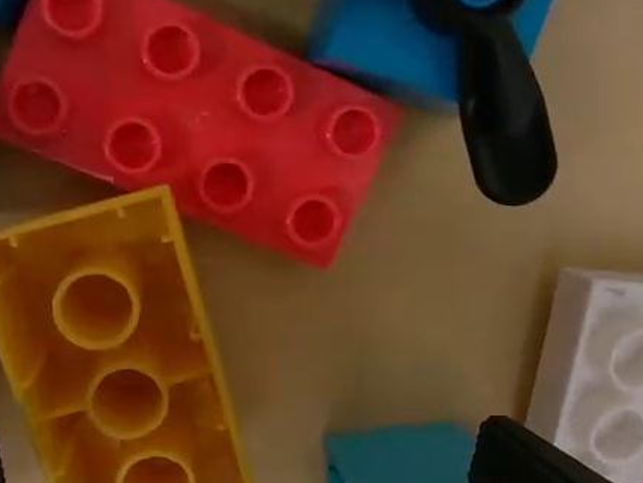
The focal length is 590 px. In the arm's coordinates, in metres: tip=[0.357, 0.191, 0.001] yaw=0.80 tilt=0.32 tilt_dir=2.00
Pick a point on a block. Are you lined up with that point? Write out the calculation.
Block: pixel (89, 294)
Where the gripper would land: (236, 441)
Gap right in the picture ≈ -0.024 m
Gap up in the picture ≈ 0.026 m
Picture right, in the arm's axes = (cos(yaw), sin(yaw)) = (cos(0.80), sin(0.80)) = (0.697, 0.717)
Picture up, in the arm's axes = (-sin(yaw), cos(yaw)) = (-0.717, 0.697)
Move = gap right × picture right + gap up × picture up = -0.024 × (0.697, 0.717) + 0.026 × (-0.717, 0.697) = (-0.035, 0.001) m
Goal = tip + move = (0.357, 0.191) + (-0.035, 0.001) = (0.322, 0.192) m
Distance to move = √((-0.035)² + 0.001²) = 0.035 m
Lined up (within 0.02 m)? 0.035 ≥ 0.02, so no
